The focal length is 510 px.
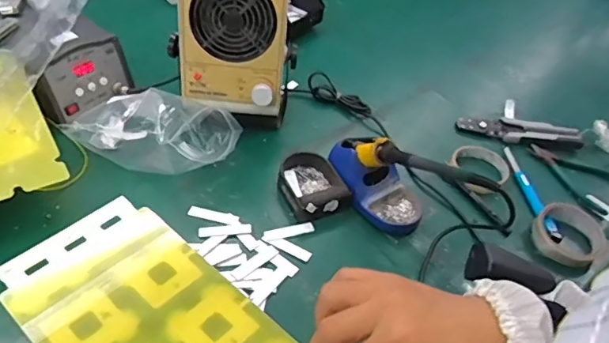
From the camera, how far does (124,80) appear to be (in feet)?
2.50

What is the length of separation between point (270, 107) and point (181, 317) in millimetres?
379

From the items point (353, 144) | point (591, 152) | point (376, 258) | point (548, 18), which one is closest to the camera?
point (376, 258)

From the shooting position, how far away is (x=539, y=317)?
349 mm

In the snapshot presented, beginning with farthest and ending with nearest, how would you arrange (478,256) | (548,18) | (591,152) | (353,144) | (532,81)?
(548,18), (532,81), (591,152), (353,144), (478,256)

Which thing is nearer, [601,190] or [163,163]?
[163,163]

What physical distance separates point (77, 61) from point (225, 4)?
23.1 cm

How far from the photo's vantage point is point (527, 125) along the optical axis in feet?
2.69

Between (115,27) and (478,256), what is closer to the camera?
(478,256)

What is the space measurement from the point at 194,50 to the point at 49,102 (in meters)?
0.21

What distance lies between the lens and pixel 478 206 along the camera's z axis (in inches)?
27.67

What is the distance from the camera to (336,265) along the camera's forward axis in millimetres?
609

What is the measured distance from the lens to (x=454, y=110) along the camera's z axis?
0.85 m

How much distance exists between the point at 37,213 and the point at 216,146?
23.5 centimetres

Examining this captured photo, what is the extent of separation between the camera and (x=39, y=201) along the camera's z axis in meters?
0.63

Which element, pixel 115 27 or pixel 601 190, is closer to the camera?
pixel 601 190

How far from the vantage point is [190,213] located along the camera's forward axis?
64.2 cm

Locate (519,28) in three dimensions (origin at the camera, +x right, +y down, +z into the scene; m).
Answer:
(0.469, -0.314, 1.111)

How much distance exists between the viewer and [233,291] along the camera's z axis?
16.43 inches

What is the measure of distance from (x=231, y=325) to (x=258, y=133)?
39.3 cm

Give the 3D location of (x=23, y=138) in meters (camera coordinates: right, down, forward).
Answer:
(-0.327, -0.038, 0.591)

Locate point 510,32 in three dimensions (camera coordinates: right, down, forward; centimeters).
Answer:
(44.3, -30.0, 109.3)

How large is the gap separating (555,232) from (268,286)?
389 mm
